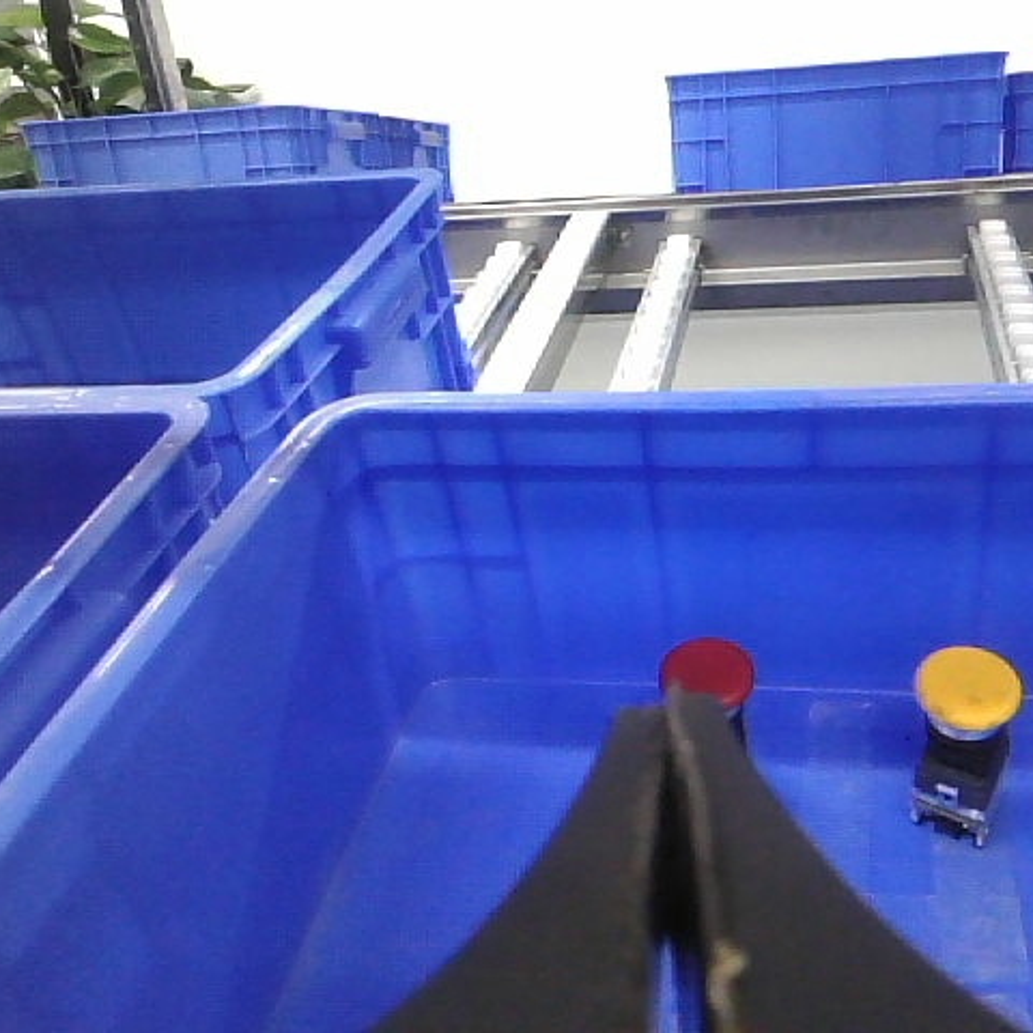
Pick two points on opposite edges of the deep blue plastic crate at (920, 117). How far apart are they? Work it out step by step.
Physical span ≈ 42.7 cm
Edge pixels: (672, 137), (1002, 112)
Apparent span = √((1002 − 672)² + (137 − 112)²) = 331 px
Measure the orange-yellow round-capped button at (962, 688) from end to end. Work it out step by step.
Physical span ≈ 3.8 cm
Edge pixels: (915, 688), (1021, 688)
Apparent span = 1021 − 915 = 106 px
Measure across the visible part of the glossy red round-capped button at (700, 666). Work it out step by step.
Physical span ≈ 3.7 cm
Edge pixels: (666, 656), (752, 682)
Apparent span = √((752 − 666)² + (682 − 656)²) = 90 px
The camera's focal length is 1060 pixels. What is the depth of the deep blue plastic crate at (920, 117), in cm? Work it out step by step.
Distance from the camera = focal length × physical span ÷ apparent span = 1060 × 42.7 ÷ 331 = 136.7 cm
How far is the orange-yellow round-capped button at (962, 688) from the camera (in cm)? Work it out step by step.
Distance from the camera = focal length × physical span ÷ apparent span = 1060 × 3.8 ÷ 106 = 38.0 cm
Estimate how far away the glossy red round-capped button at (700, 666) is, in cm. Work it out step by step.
Distance from the camera = focal length × physical span ÷ apparent span = 1060 × 3.7 ÷ 90 = 43.6 cm
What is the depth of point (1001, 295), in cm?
89.2
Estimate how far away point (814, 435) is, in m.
0.428
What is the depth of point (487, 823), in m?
0.470
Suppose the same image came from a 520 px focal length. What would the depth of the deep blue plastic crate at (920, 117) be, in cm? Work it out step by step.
Distance from the camera = focal length × physical span ÷ apparent span = 520 × 42.7 ÷ 331 = 67.1 cm
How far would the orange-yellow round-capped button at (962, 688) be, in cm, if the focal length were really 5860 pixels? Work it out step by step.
Distance from the camera = focal length × physical span ÷ apparent span = 5860 × 3.8 ÷ 106 = 210.1 cm
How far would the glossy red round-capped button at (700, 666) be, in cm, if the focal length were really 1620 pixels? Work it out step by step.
Distance from the camera = focal length × physical span ÷ apparent span = 1620 × 3.7 ÷ 90 = 66.6 cm
